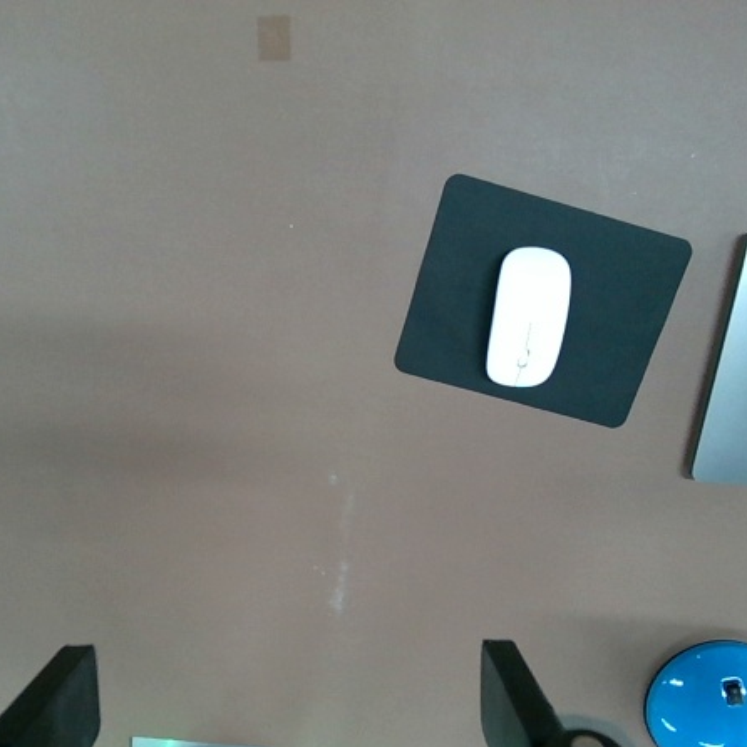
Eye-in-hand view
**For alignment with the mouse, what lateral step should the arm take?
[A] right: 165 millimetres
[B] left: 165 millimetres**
[A] right: 165 millimetres

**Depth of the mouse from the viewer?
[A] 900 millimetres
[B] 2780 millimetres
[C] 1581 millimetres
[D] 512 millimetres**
[D] 512 millimetres

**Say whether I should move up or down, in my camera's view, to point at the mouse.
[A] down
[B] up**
[B] up

